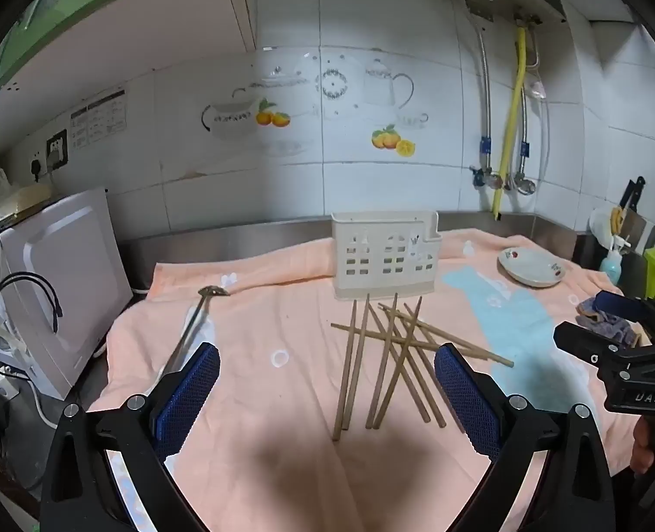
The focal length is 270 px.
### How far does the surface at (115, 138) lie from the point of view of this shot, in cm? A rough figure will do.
38 centimeters

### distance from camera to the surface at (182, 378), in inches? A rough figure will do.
3 inches

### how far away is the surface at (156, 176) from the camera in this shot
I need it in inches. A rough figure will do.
17 inches

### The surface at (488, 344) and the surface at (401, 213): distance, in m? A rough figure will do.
0.27 meters

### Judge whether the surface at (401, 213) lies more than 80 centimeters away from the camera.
no

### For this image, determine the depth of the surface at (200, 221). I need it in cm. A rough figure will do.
50 centimeters

